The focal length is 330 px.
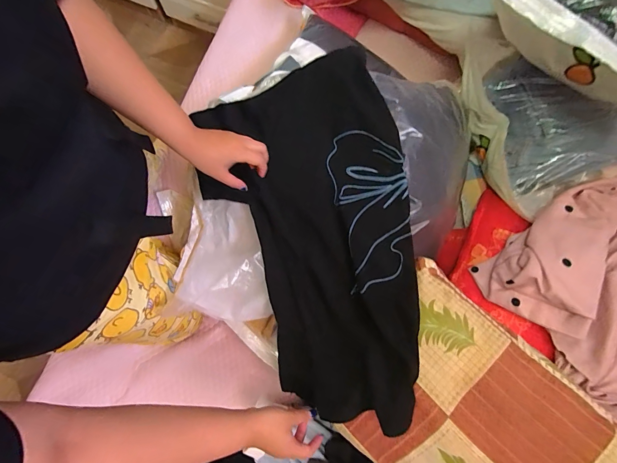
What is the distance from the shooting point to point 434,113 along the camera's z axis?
22.66 inches

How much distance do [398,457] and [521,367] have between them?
230 mm

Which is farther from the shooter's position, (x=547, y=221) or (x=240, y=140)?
(x=547, y=221)

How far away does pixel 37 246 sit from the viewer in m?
0.330

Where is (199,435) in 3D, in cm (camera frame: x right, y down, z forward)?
(-12.2, 22.8, 36.8)

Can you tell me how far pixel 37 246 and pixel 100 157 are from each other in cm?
10.8

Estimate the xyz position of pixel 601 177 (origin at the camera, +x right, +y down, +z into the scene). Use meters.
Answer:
(0.544, -0.100, 0.609)

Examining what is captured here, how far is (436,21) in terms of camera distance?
75.5 cm

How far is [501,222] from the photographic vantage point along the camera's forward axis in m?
0.634

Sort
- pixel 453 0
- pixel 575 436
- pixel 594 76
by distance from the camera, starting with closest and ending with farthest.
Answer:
pixel 575 436, pixel 594 76, pixel 453 0

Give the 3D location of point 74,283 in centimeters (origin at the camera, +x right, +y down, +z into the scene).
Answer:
(-27.5, 6.0, 38.5)

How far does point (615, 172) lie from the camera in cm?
62.0

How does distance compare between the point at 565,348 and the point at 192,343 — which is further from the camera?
the point at 192,343

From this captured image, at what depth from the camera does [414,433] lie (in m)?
0.487

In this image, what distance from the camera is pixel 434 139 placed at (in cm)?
55.1

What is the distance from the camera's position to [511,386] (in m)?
0.464

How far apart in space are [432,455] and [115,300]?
1.705ft

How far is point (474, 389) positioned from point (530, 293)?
0.175 m

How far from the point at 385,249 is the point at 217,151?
303 mm

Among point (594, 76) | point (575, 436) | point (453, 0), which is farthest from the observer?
point (453, 0)

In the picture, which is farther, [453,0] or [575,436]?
[453,0]

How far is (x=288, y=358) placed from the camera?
0.619 metres

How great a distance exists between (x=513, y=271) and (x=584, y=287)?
0.303 ft
